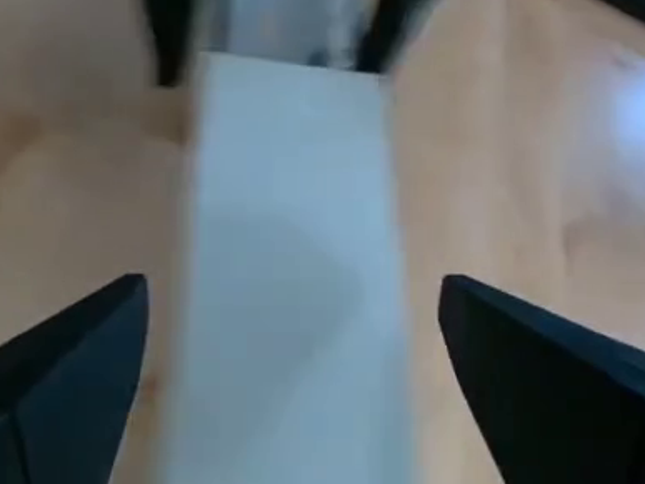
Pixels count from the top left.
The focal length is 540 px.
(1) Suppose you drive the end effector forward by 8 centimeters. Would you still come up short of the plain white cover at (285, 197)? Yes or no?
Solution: no
